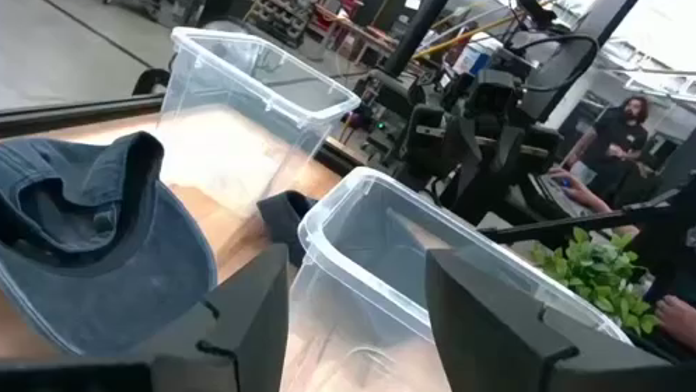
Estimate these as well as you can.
Say whether the spot at (165, 53) sits closer to the lens than the spot at (192, 345) does.

nope

What's the distance to the spot at (55, 17) from the camera position?

2756 mm

Please compare the spot at (252, 65) and the spot at (552, 291) and say which is nearer to the camera.

the spot at (552, 291)

Compare the depth of the spot at (121, 150) and the spot at (258, 315). Which is farther?

the spot at (121, 150)

